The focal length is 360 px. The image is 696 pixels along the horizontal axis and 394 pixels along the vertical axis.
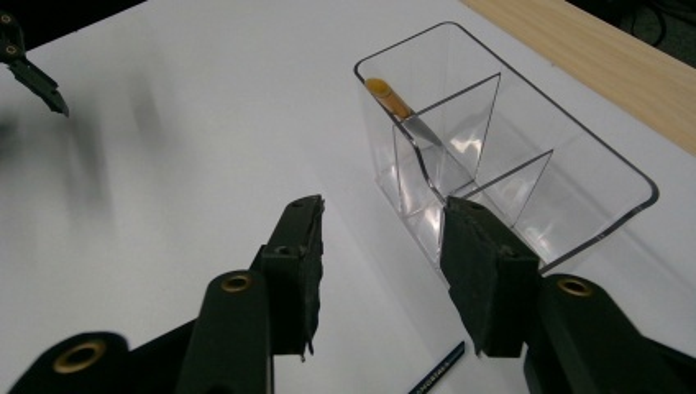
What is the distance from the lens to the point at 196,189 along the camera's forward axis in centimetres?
28.7

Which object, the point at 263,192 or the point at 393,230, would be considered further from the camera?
the point at 263,192

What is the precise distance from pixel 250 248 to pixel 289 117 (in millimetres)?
122

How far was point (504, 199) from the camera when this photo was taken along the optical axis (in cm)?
17.9

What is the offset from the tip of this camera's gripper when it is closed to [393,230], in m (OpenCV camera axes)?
(0.022, 0.014, 0.129)

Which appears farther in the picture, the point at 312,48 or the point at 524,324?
the point at 312,48

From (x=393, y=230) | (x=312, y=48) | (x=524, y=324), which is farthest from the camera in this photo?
(x=312, y=48)

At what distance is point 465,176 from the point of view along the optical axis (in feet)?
0.794

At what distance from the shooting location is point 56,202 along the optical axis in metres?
0.307

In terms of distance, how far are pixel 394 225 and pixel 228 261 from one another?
118 mm

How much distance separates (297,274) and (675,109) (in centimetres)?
36.5

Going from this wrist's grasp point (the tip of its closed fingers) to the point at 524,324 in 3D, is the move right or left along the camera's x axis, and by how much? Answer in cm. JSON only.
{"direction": "right", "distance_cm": 2.8}

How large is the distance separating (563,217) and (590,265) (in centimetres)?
5.5

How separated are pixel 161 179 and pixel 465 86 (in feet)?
0.814

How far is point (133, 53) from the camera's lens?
0.400 meters

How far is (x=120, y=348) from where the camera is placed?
0.187 ft

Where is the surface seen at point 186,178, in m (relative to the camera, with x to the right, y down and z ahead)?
(-0.133, -0.017, 0.296)

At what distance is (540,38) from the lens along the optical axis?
0.350 m

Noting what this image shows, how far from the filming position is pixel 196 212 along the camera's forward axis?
0.276 meters

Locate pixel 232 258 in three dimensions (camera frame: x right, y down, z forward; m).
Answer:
(-0.081, 0.042, 0.250)

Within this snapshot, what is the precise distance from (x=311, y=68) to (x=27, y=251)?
0.934 feet

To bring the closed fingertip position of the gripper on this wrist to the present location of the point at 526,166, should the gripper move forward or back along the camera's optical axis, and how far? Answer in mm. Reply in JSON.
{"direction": "forward", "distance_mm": 48}

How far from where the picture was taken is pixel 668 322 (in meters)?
0.190

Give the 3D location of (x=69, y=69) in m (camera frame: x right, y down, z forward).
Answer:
(-0.317, -0.147, 0.405)

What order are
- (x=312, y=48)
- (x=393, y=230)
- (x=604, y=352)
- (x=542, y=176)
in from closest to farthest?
(x=604, y=352) < (x=542, y=176) < (x=393, y=230) < (x=312, y=48)

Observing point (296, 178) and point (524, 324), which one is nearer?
point (524, 324)

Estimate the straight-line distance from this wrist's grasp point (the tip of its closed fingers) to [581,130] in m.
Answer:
0.097
